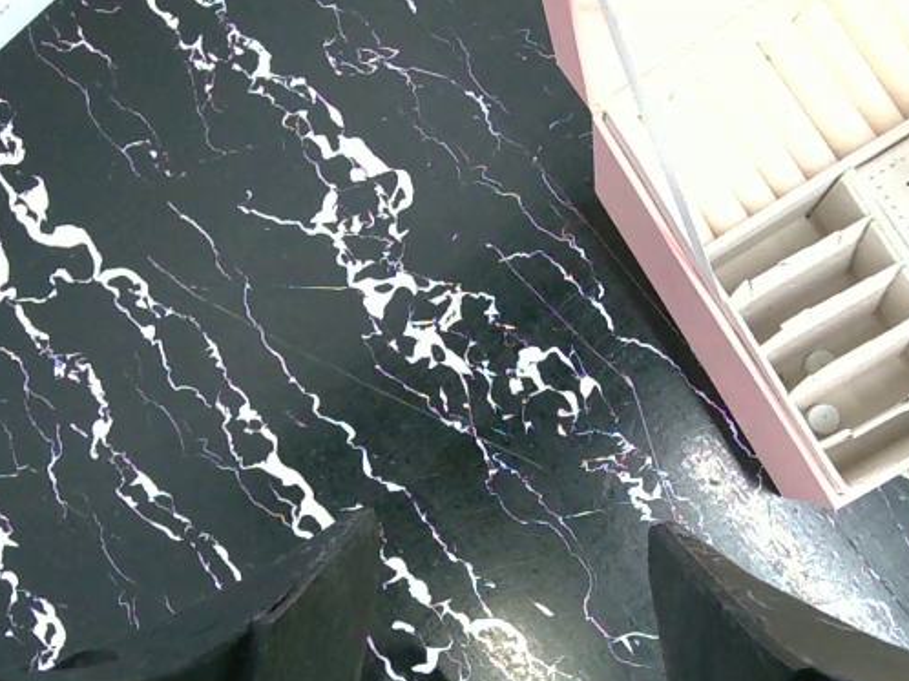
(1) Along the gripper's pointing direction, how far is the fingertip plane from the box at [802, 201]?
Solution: around 15.8 centimetres
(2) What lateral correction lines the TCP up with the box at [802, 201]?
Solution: right 10.5 centimetres
